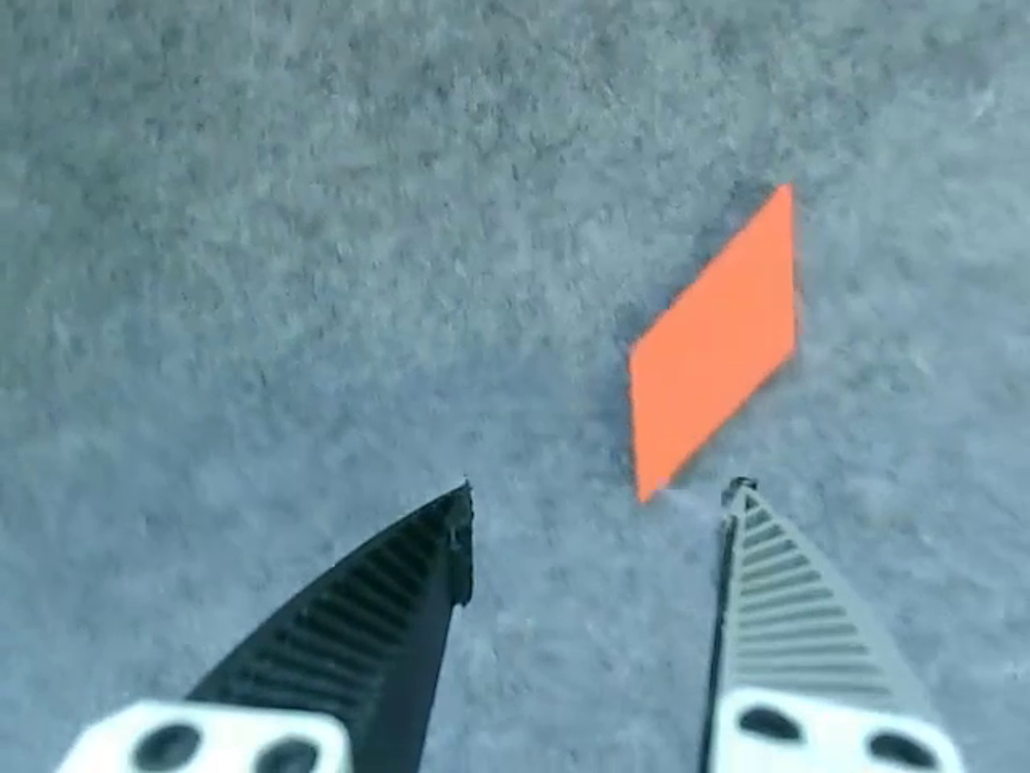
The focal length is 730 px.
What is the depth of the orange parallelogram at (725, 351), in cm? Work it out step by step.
Actual span ≈ 2.6 cm
Opposite edges: (672, 302), (760, 384)
Apparent span = √((760 − 672)² + (384 − 302)²) = 120 px
Distance = focal length × actual span ÷ apparent span = 730 × 2.6 ÷ 120 = 15.8 cm
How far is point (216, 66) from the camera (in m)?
0.181
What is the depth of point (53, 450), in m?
0.206
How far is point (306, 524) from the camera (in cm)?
19.3
